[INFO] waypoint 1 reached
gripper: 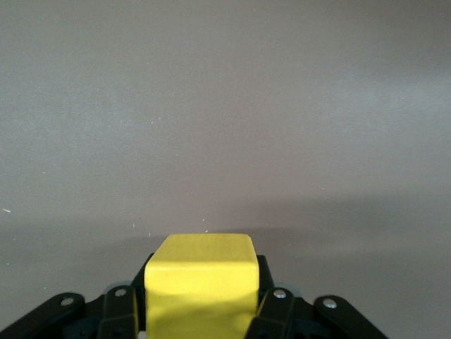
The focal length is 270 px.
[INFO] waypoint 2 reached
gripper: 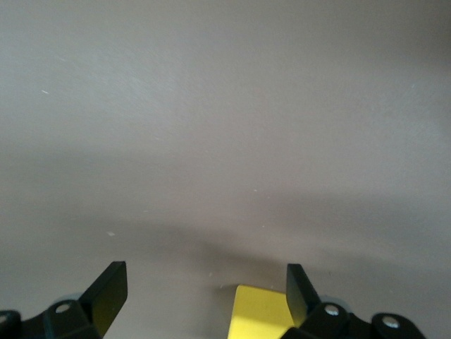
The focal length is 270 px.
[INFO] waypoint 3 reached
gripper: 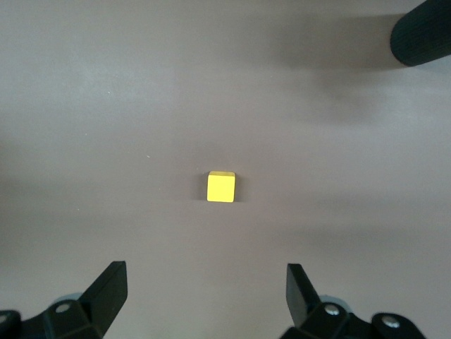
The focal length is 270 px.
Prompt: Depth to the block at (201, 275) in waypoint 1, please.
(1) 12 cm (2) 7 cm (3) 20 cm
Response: (1)

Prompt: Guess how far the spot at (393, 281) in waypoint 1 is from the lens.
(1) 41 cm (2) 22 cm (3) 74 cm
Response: (2)

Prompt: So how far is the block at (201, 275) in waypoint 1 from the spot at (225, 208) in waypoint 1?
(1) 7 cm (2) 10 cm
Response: (2)

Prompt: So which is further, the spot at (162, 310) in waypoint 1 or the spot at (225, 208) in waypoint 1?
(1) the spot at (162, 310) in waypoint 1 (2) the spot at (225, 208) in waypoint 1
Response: (2)

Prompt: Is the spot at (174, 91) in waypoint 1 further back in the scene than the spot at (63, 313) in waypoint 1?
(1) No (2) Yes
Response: (2)

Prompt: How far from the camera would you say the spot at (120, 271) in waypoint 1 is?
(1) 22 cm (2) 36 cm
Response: (1)

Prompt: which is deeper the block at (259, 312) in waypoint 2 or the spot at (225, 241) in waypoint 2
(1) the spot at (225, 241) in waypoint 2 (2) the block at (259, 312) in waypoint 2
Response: (1)

